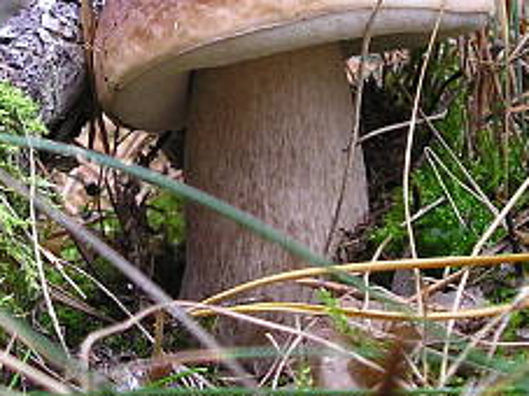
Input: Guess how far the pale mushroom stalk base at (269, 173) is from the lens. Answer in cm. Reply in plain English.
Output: Measured from the camera, the pale mushroom stalk base at (269, 173) is 33.9 centimetres away.
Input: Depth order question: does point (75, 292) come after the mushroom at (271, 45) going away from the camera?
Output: Yes
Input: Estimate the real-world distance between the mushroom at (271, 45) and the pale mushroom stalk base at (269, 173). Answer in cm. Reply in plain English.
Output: The mushroom at (271, 45) and the pale mushroom stalk base at (269, 173) are 5.4 centimetres apart.
